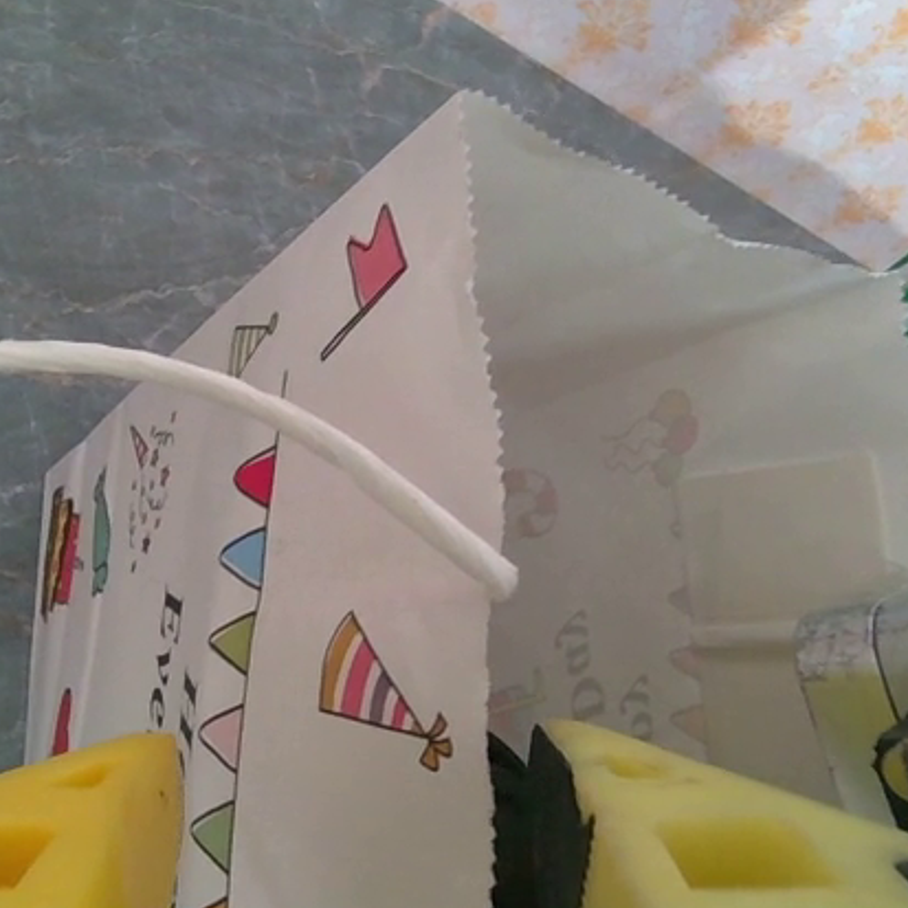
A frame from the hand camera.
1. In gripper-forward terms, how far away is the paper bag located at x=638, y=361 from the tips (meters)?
Around 0.123m forward.
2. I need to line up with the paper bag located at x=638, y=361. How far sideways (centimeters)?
Probably 6.7cm right.
